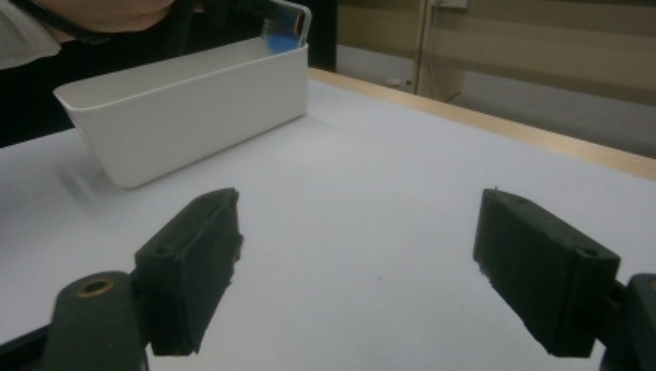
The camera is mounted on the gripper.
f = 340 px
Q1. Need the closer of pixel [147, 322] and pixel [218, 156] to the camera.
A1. Pixel [147, 322]

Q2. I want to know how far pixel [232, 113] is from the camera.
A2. 39.0 cm

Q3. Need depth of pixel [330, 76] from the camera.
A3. 69.0 cm

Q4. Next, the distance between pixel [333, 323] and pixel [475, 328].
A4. 9.3 cm

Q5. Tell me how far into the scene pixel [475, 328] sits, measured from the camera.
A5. 21.7 cm

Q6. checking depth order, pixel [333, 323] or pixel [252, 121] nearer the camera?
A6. Pixel [333, 323]

